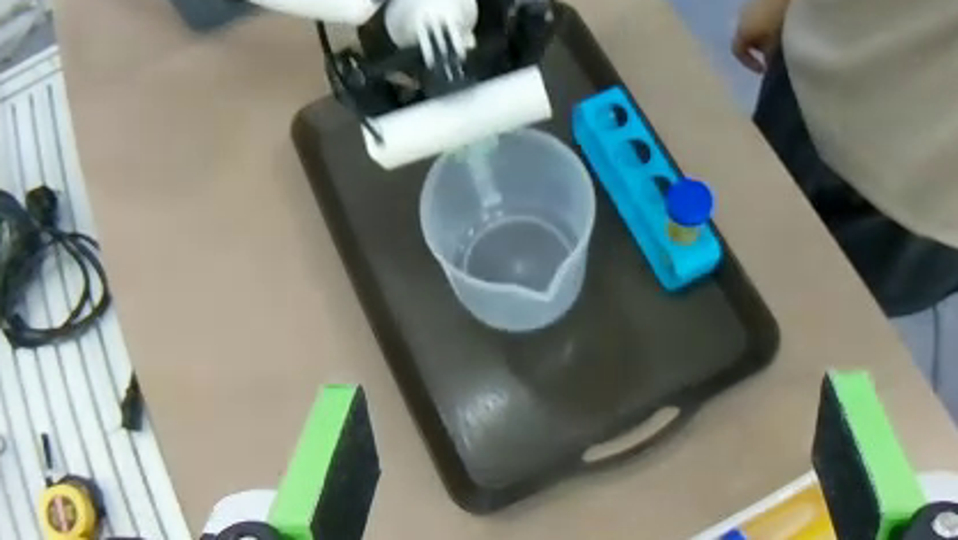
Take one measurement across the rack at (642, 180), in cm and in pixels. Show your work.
Real size ≈ 17.2 cm
Edge pixels: (593, 98), (698, 276)
Apparent size = √((698 - 593)² + (276 - 98)²) = 207 px
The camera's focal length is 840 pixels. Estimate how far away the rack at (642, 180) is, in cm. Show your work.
Distance from the camera = focal length · real size / apparent size = 840 · 17.2 / 207 = 69.8 cm
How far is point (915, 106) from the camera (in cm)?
65.8
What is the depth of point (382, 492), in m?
0.606
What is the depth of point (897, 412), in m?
0.635
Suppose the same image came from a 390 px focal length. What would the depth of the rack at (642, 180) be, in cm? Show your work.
Distance from the camera = focal length · real size / apparent size = 390 · 17.2 / 207 = 32.4 cm
